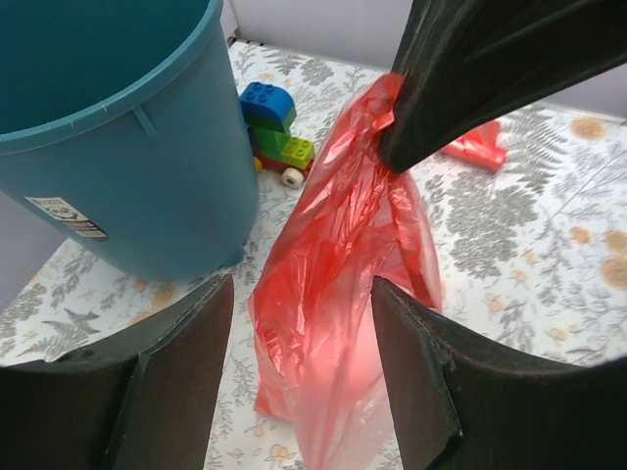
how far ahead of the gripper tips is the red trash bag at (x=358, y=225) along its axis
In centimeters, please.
0.7

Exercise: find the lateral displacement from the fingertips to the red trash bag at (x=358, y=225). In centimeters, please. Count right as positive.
1.9

